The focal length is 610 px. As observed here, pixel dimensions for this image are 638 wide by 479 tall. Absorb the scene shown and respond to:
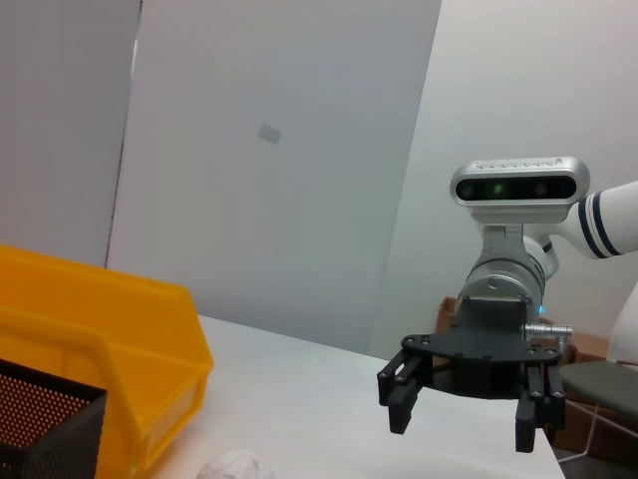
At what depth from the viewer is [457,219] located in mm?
2607

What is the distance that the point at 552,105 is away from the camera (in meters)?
2.149

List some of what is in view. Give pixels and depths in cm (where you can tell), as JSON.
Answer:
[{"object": "paper ball", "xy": [229, 466]}, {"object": "pen holder", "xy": [40, 428]}, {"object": "trash can", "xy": [99, 339], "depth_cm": 38.3}]

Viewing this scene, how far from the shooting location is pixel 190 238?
887 mm

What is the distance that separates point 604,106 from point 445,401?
5.895 feet

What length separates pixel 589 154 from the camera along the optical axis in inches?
85.30

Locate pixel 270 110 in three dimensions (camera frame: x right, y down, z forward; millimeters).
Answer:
(-59, -188, 861)

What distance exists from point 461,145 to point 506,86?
25.1 cm

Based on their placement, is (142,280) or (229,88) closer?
(142,280)

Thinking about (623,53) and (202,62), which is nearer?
(202,62)

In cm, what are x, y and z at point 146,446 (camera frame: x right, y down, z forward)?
(-10.9, 13.4, 40.3)

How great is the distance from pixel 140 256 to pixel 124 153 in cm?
15.1

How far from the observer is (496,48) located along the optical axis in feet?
7.001

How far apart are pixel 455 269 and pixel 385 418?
81.12 inches

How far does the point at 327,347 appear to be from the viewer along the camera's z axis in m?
0.818

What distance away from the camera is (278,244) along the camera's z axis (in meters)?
0.886

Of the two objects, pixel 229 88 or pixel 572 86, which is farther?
pixel 572 86

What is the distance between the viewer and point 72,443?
0.998ft
